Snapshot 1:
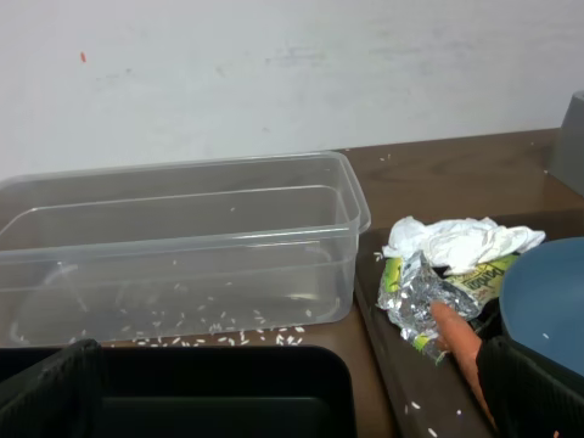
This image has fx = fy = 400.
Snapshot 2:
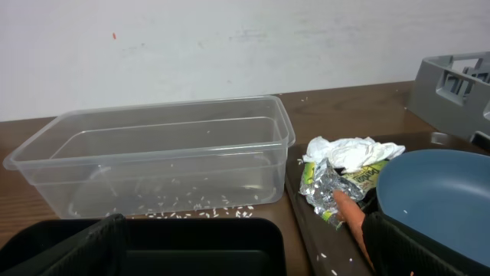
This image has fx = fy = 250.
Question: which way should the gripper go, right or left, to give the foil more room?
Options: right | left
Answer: left

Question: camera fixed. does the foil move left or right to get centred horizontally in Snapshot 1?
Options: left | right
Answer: left

